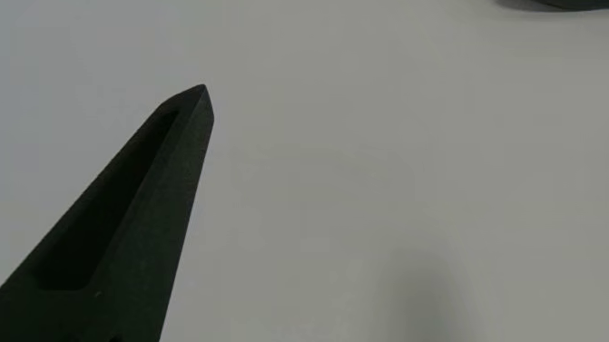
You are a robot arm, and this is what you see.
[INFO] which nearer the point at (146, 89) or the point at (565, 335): the point at (565, 335)
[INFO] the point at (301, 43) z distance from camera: 12.2 in
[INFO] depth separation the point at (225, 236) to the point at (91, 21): 4.4 in
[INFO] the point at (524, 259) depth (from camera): 8.1 in
